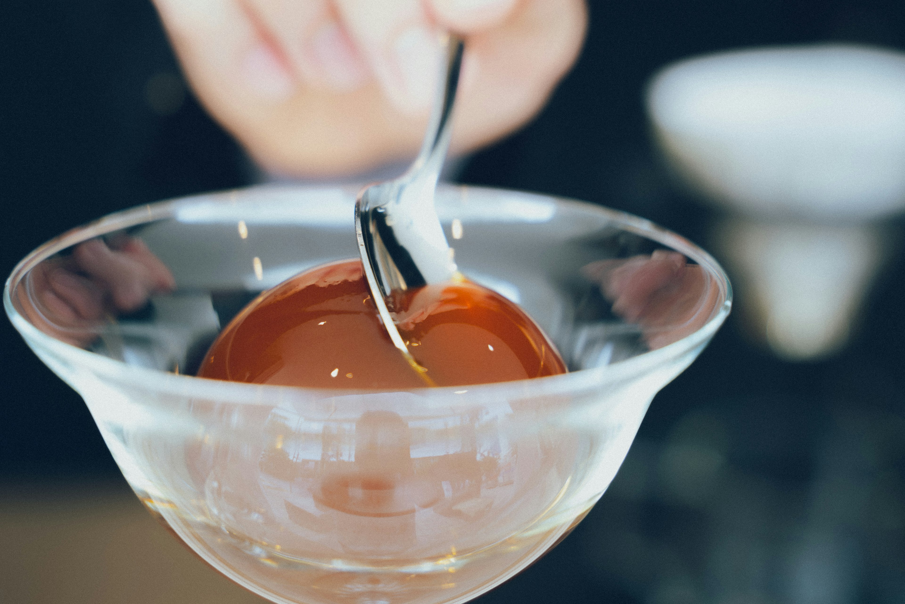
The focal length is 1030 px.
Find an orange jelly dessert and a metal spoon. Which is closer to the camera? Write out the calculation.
Orange jelly dessert: at (361, 347), depth ≈ 16.3 cm
Metal spoon: at (409, 214), depth ≈ 18.9 cm
Depths: 16.3 < 18.9
Closer to the camera: orange jelly dessert
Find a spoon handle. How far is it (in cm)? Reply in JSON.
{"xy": [440, 117], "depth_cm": 20.6}
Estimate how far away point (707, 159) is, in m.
0.298
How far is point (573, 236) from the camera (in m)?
0.206
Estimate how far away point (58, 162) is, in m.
0.289
